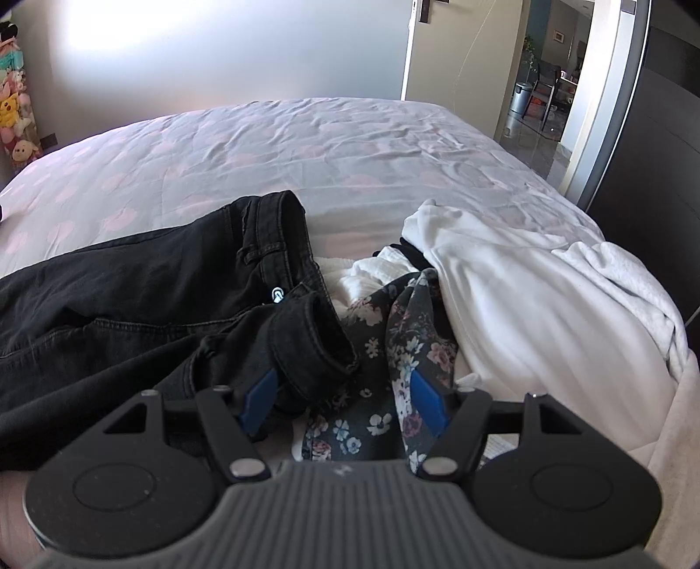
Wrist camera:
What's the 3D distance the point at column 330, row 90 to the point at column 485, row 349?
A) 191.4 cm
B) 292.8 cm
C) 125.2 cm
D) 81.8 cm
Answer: A) 191.4 cm
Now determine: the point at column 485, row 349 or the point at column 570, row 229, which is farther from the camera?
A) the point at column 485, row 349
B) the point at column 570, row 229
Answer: B) the point at column 570, row 229
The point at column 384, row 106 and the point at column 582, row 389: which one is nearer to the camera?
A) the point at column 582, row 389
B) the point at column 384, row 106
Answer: A) the point at column 582, row 389
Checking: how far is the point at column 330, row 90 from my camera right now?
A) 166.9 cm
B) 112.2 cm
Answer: A) 166.9 cm
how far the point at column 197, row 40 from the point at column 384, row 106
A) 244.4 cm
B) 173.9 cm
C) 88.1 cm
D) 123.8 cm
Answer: D) 123.8 cm
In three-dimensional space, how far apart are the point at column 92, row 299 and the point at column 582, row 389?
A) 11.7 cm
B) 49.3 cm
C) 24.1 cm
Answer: B) 49.3 cm
